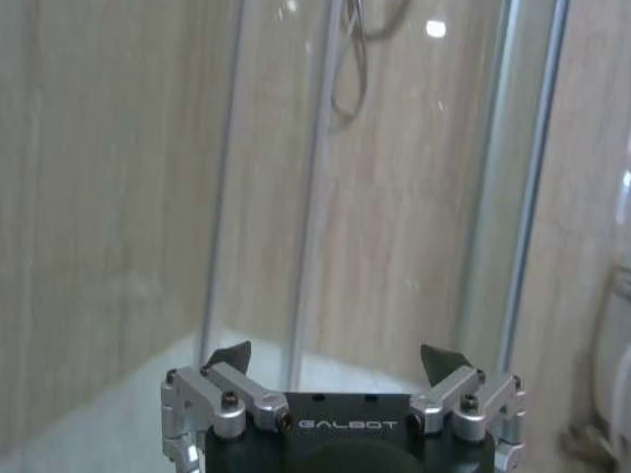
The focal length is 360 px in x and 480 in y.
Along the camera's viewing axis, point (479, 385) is 15 centimeters out.
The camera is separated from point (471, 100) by 111 centimeters.
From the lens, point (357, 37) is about 115 centimeters away.
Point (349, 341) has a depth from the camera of 117 centimeters.
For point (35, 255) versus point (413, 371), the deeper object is point (413, 371).
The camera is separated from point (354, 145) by 116 centimeters.
